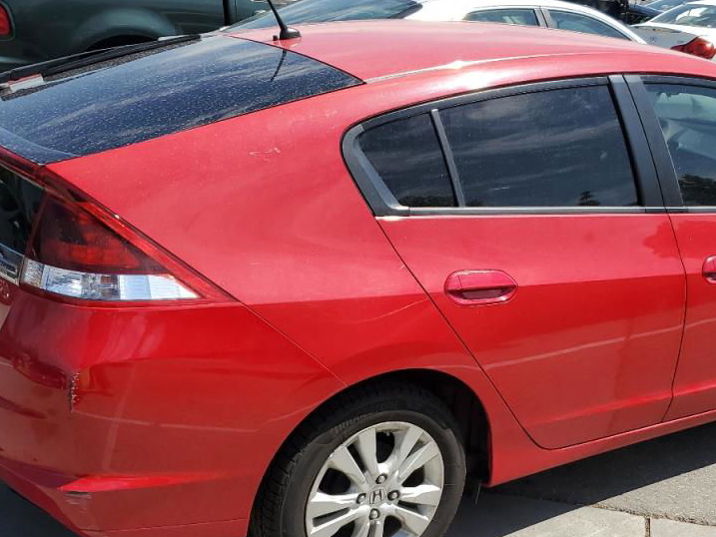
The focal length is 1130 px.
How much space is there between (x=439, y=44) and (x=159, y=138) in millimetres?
1122

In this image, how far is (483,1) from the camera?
8.21 m

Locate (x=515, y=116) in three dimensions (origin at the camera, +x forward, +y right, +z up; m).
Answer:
(3.61, 0.51, 0.49)

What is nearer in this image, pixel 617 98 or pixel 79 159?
pixel 79 159

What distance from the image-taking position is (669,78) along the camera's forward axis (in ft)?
13.1

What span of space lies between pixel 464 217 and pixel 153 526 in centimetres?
126

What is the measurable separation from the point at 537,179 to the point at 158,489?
1521 mm

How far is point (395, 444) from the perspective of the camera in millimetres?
3374

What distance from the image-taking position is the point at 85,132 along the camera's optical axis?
325 centimetres

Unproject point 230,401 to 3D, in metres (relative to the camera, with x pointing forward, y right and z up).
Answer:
(2.99, -0.33, -0.35)

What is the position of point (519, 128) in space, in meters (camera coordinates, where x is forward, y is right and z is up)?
(3.61, 0.52, 0.45)

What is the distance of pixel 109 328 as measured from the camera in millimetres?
2869

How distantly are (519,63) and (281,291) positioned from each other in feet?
4.11

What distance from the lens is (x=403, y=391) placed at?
331 centimetres

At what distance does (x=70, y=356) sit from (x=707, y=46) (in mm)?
11676

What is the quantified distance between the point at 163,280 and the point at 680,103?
210 centimetres

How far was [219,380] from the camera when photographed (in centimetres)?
296

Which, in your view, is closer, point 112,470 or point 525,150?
point 112,470

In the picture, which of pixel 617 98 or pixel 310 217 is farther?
pixel 617 98

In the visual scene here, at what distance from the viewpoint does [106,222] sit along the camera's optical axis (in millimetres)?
2917

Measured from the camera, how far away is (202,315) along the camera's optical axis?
2923 millimetres
